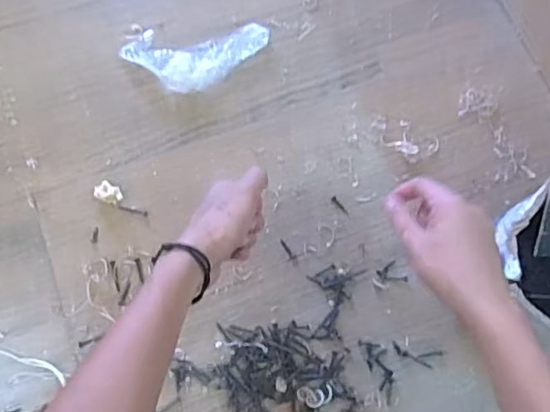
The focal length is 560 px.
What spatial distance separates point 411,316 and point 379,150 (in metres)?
0.172

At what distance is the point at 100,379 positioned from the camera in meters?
0.294

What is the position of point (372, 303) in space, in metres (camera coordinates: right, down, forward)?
(0.093, 0.094, 0.552)

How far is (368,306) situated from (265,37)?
30.9 centimetres

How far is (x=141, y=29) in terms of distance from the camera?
60.8 cm

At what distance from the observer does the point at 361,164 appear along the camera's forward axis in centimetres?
58.8

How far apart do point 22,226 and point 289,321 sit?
279mm

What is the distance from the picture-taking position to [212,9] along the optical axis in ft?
2.053

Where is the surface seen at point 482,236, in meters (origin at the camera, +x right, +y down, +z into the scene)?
(0.162, 0.023, 0.449)

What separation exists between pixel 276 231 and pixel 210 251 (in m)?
0.163

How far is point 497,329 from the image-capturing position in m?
0.393

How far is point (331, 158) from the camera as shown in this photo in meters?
0.588

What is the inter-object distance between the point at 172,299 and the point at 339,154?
0.291 meters

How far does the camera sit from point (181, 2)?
62.2 centimetres

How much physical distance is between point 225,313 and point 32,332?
18.3cm

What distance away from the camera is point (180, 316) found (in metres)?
0.367

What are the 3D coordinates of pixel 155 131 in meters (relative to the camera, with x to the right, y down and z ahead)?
(-0.127, -0.079, 0.576)

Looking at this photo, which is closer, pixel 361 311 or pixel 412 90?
pixel 361 311

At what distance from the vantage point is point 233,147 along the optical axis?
0.581 meters
